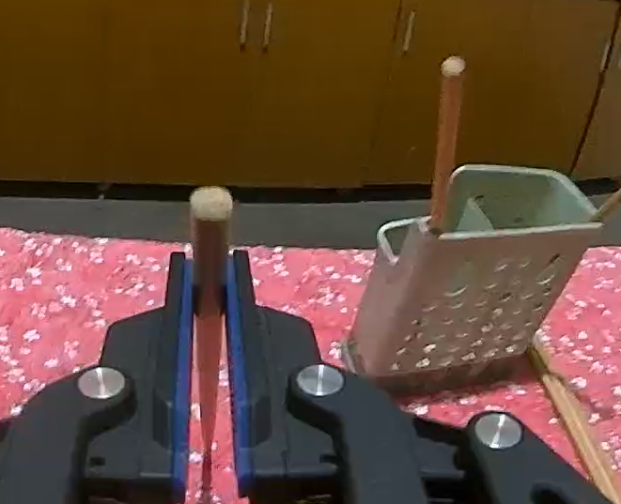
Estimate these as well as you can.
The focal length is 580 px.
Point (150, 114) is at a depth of 1.4 m.
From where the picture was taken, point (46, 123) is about 1.3 m away.
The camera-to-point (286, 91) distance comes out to 1.4 m.
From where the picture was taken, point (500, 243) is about 0.3 m away.
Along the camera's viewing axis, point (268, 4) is 1.3 m out.
